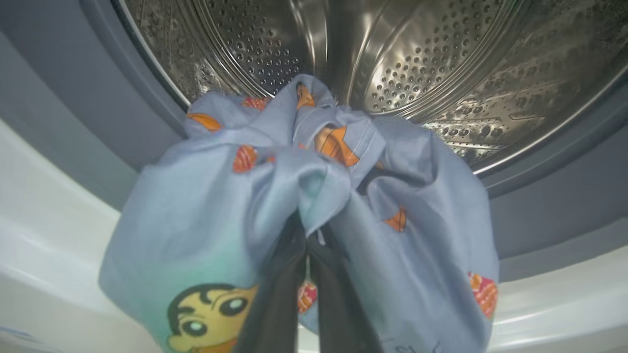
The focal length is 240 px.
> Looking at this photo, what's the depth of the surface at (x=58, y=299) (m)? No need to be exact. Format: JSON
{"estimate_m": 0.11}
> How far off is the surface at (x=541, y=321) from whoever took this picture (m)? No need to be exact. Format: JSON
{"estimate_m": 0.14}
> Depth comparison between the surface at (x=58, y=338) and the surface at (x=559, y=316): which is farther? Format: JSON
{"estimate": "surface at (x=559, y=316)"}
